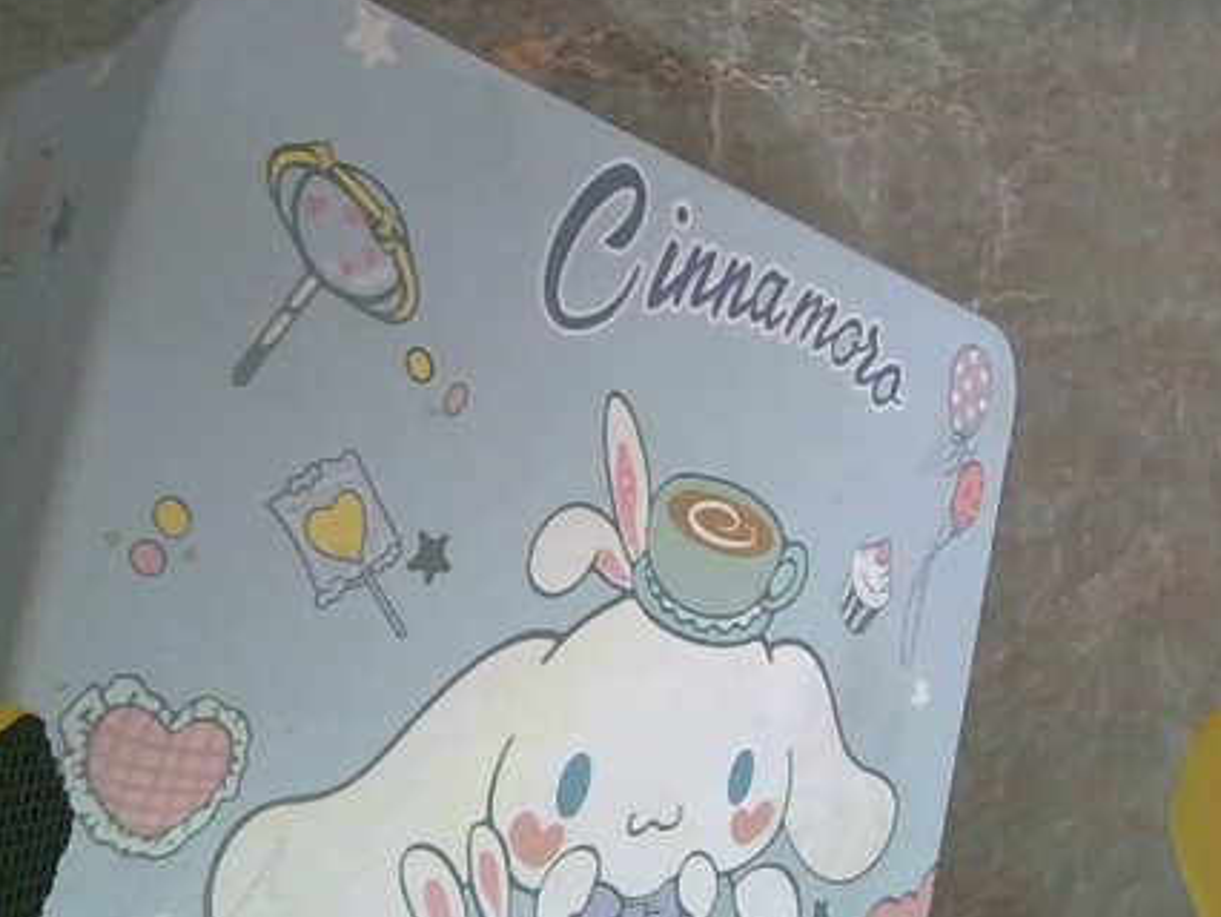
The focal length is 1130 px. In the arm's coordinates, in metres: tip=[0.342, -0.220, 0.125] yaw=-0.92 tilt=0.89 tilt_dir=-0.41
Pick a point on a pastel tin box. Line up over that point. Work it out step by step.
Pastel tin box: pixel (462, 522)
Spot straight below the gripper: (359, 661)
Error right in the image ≈ 0.013 m
Error up in the image ≈ 0.013 m
Image right, in the arm's axes = (cos(yaw), sin(yaw)) = (cos(-0.92), sin(-0.92)) = (0.606, -0.796)
Image up, in the arm's axes = (-sin(yaw), cos(yaw)) = (0.796, 0.606)
Move = error right * image right + error up * image up = 0.013 * (0.606, -0.796) + 0.013 * (0.796, 0.606) = (0.018, -0.002) m
New position = tip + move = (0.342, -0.220) + (0.018, -0.002) = (0.360, -0.222) m
Length of the move = sqrt(0.018^2 + (-0.002)^2) = 0.018 m
Lined up already (within 0.02 m)? 0.018 < 0.02, so yes
